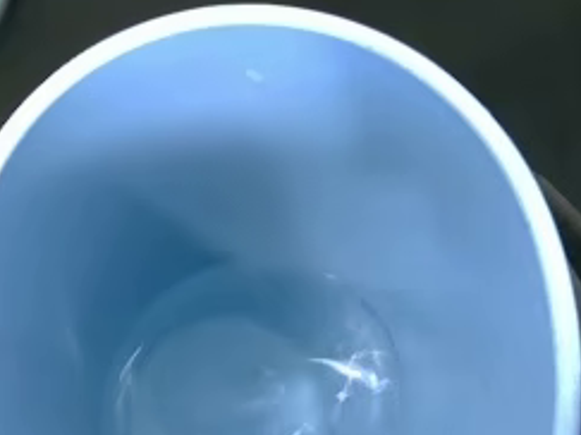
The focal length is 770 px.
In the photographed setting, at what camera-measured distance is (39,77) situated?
0.310 metres

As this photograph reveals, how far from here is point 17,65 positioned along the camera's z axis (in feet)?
1.023

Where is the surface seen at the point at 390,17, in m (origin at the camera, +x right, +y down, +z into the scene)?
(0.036, -0.076, 0.303)

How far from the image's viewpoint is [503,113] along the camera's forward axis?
0.295m

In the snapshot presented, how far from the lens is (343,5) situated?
0.306 metres

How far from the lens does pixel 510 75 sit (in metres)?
0.297

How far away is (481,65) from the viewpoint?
11.74 inches

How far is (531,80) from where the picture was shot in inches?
11.64

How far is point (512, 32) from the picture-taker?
29.9 cm

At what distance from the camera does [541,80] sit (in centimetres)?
29.6
